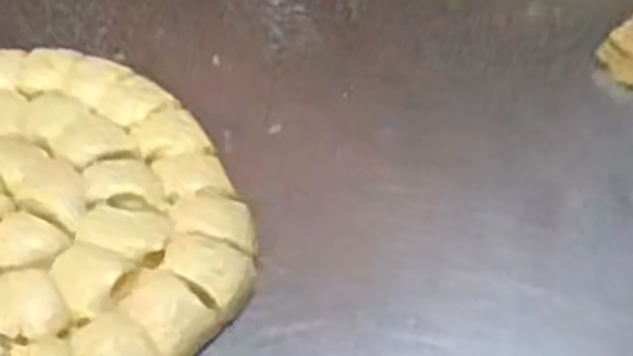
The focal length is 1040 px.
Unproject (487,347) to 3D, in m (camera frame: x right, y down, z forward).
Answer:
(0.107, 0.107, 0.673)

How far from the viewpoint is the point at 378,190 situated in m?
0.761

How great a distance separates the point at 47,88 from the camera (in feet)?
2.610

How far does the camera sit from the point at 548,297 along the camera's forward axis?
70.6 centimetres

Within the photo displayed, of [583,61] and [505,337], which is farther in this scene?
[583,61]

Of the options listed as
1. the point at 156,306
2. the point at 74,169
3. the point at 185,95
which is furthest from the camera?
the point at 185,95

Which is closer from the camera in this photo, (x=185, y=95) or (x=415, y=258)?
(x=415, y=258)

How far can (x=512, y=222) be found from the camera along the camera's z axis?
2.460 feet

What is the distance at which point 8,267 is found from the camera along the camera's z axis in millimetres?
675

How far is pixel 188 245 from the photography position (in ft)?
2.270

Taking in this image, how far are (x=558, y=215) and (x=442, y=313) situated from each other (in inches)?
5.15

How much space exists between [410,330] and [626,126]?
274 millimetres

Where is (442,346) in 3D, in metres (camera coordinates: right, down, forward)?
(0.080, 0.107, 0.675)

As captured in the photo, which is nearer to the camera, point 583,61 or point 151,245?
point 151,245

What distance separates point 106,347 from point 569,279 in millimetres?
313

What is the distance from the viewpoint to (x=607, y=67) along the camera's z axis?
861 mm

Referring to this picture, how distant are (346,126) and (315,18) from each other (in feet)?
0.546

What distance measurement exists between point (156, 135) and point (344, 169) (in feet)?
0.465

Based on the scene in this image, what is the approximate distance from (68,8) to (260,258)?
1.054ft

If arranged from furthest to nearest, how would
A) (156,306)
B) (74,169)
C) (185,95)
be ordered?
(185,95)
(74,169)
(156,306)

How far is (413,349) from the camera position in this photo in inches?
26.49

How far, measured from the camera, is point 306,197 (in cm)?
75.2

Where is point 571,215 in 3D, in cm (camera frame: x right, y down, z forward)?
(18.3, 2.7, 76.6)
